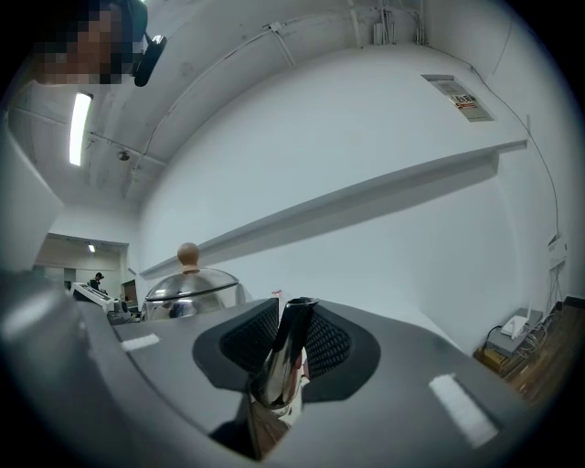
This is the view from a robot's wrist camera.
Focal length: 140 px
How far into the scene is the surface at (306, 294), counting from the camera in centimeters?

The depth is 75.6 cm.

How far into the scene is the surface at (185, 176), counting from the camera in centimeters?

The depth is 117.6 cm.

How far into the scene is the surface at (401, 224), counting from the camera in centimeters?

The depth is 60.2 cm.

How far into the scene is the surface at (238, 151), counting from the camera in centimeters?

The depth is 88.0 cm.

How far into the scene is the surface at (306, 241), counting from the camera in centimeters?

The depth is 78.9 cm.

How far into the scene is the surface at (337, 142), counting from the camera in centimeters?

The depth is 61.1 cm.

